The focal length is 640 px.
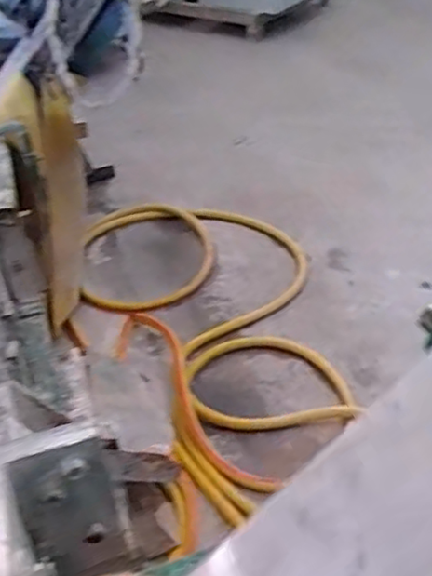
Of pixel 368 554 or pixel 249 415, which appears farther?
pixel 249 415

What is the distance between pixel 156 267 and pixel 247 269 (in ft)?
1.007

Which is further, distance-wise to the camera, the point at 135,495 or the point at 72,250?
the point at 72,250

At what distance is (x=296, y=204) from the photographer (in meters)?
2.460

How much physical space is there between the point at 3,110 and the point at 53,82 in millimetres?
133

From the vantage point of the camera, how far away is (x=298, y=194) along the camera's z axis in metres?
2.493

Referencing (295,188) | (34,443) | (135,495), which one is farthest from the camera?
(295,188)

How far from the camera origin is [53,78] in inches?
58.53

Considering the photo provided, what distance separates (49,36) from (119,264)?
91.0 cm

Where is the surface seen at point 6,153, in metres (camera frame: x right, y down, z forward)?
(-0.461, -0.298, 1.409)

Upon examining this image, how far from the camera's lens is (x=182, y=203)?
2496mm

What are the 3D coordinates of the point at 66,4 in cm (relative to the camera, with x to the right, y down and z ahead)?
(-34.0, -64.7, 143.5)

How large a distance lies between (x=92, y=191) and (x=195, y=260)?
1.697ft

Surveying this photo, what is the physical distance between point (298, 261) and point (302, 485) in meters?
1.682

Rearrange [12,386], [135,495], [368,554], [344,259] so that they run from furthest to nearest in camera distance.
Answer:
[344,259], [135,495], [12,386], [368,554]

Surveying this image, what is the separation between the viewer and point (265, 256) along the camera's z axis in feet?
7.156

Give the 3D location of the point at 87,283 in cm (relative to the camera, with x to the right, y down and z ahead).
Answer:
(-41.8, -1.8, 211.4)

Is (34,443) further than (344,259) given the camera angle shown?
No

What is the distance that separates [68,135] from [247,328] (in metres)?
0.781

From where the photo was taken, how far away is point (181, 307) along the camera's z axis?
204.7cm

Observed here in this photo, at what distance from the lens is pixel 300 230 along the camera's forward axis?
2.377 metres

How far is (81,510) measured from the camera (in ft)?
2.852

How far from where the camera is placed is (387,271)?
2.253 meters
